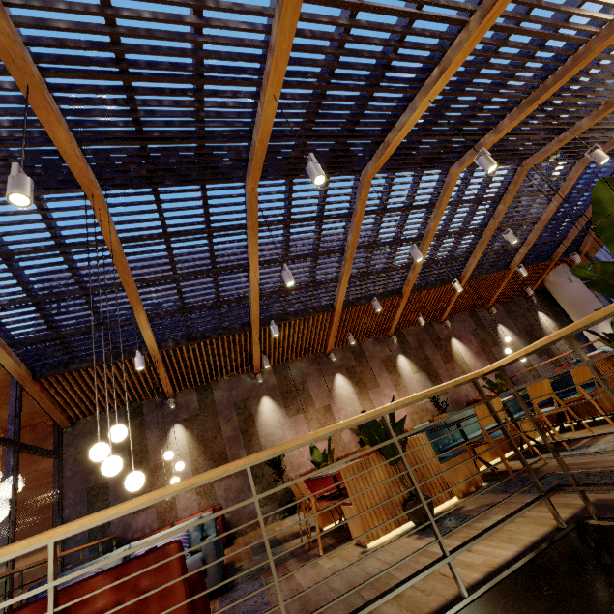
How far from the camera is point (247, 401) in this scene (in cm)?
980

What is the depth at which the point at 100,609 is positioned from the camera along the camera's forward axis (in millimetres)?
1526

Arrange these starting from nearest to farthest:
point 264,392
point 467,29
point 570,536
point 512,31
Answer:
1. point 570,536
2. point 467,29
3. point 512,31
4. point 264,392

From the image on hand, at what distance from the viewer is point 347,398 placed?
1053 centimetres

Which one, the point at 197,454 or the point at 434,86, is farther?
the point at 197,454

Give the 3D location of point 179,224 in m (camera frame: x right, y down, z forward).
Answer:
(-2.58, -1.66, 6.26)

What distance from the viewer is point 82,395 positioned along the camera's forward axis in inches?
319

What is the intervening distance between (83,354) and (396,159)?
28.6 ft

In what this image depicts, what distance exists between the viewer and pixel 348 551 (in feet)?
11.3

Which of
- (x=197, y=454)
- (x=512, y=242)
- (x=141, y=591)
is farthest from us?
(x=197, y=454)

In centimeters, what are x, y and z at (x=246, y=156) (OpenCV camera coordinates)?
(-108, -268, 550)

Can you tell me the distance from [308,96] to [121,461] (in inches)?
212

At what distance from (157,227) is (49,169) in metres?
1.79

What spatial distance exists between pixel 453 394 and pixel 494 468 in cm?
769

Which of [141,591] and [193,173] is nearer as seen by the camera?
[141,591]

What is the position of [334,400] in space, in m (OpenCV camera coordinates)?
(0.91, 3.16, 10.40)

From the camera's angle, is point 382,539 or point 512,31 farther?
point 512,31

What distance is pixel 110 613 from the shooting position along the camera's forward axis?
153 cm

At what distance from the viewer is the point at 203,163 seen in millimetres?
5409

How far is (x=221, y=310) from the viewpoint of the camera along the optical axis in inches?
325

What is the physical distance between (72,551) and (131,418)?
376 centimetres

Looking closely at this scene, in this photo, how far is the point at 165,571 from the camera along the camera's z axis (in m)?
1.64

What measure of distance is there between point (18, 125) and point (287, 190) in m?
4.27
